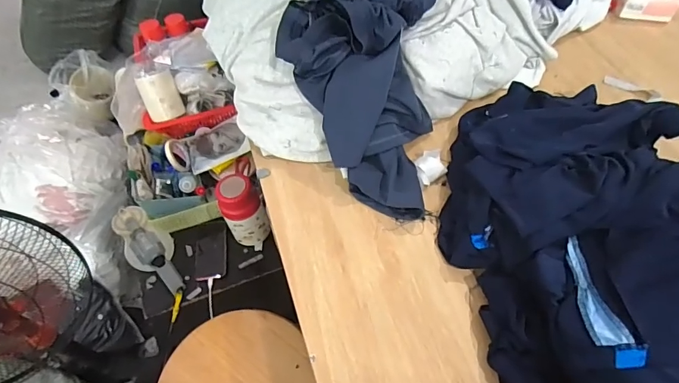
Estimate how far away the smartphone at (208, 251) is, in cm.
105.7
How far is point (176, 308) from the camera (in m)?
0.967
